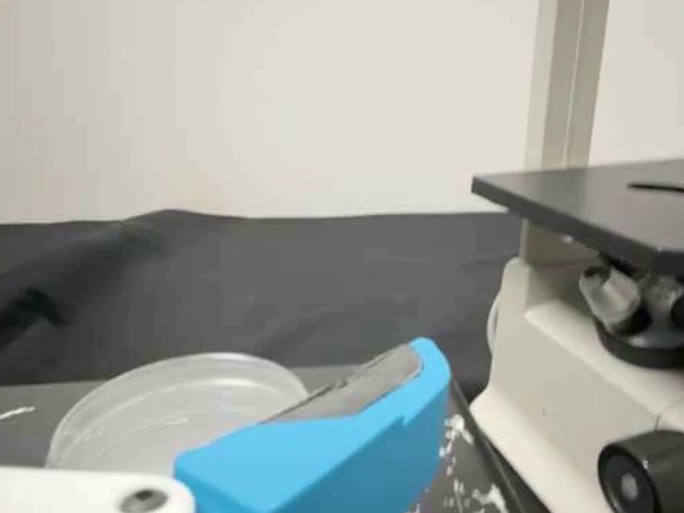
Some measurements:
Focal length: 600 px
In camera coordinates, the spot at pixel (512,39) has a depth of 0.873 meters.
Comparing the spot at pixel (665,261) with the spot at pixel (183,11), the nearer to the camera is the spot at pixel (665,261).
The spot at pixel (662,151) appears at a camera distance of 0.865 meters.
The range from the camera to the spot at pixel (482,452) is 0.222 meters.
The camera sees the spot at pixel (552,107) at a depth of 0.415 meters.
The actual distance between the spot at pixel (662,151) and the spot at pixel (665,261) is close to 0.734 meters.
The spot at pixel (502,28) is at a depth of 0.869 meters.
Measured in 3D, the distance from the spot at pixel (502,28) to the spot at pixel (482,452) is 0.779 meters.
